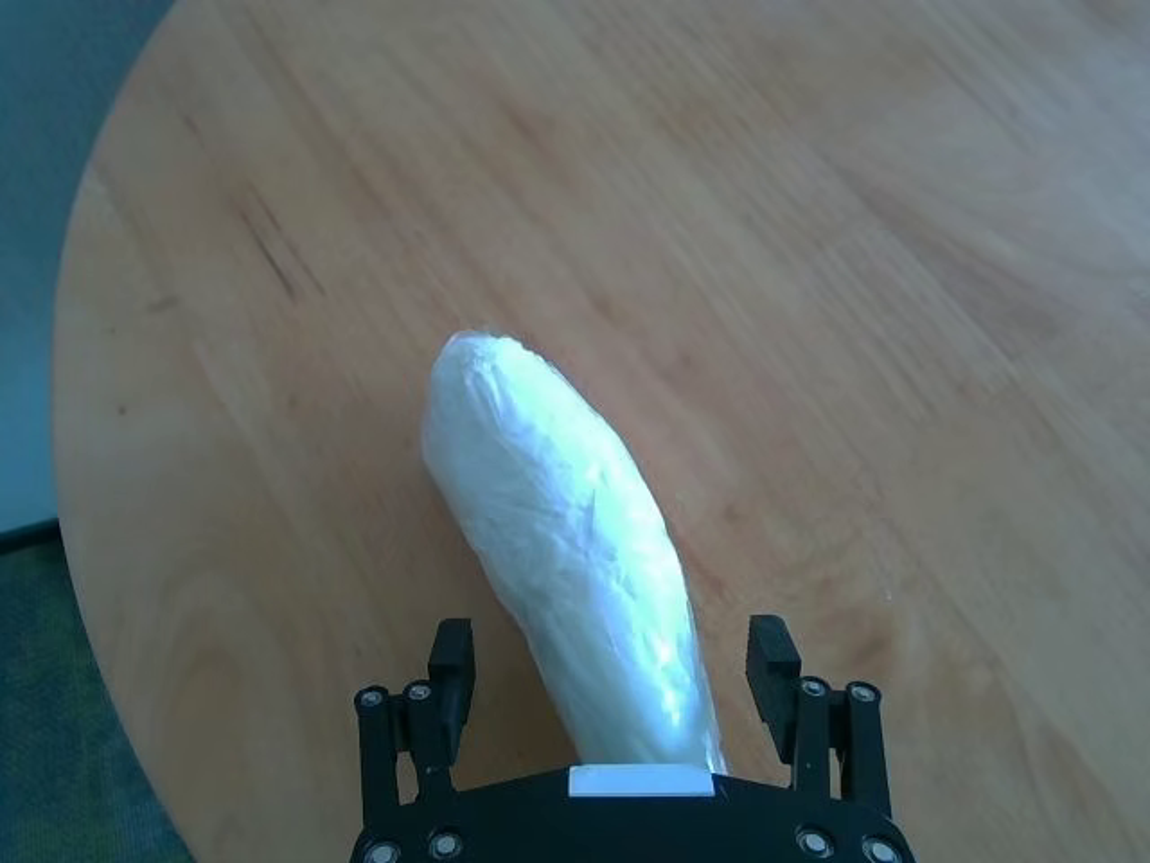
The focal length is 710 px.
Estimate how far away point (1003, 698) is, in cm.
20.0
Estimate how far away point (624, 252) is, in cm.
24.4
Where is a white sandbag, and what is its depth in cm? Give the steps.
Pixel: (552, 504)
Opposite edges: (500, 600), (660, 515)
Size in the image = √((660 - 500)² + (600 - 515)²) = 181 px
Real size ≈ 4.3 cm
Depth = focal length × real size / size in the image = 710 × 4.3 / 181 = 16.9 cm
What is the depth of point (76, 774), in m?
0.839
